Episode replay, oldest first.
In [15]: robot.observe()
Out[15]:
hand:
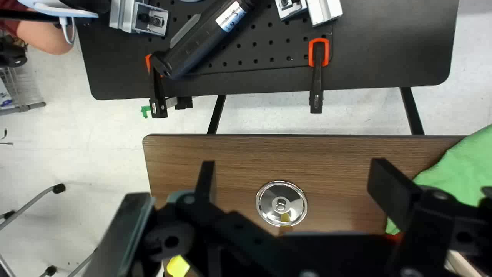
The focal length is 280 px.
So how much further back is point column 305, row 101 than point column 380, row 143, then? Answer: Roughly 0.701 metres
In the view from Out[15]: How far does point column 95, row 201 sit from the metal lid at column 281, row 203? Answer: Roughly 1.479 metres
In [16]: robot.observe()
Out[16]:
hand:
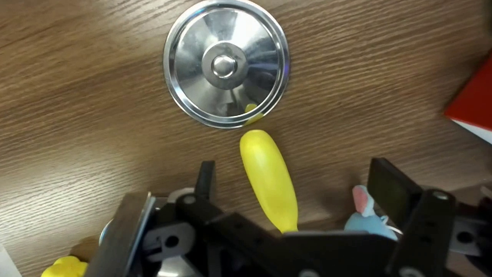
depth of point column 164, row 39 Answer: Roughly 0.217 metres
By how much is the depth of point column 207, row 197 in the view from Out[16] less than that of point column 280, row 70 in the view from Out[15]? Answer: 0.347 metres
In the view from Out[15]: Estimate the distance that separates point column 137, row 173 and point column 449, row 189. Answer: Roughly 1.400 metres
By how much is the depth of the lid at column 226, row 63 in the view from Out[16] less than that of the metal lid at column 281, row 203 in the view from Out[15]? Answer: 0.329 metres
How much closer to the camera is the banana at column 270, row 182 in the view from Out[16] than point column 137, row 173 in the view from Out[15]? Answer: 1.305 metres
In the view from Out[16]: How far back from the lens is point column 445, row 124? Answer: Roughly 0.210 metres
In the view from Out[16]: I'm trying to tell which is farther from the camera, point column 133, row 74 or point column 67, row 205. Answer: Point column 67, row 205
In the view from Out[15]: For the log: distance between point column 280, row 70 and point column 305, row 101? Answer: Roughly 0.731 metres
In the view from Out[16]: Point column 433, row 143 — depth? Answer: Roughly 0.215 metres
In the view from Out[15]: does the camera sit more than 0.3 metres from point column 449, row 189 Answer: Yes
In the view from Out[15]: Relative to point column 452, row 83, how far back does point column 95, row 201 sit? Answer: Roughly 0.626 metres
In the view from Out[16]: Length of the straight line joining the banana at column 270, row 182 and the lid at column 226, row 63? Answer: Roughly 0.095 metres
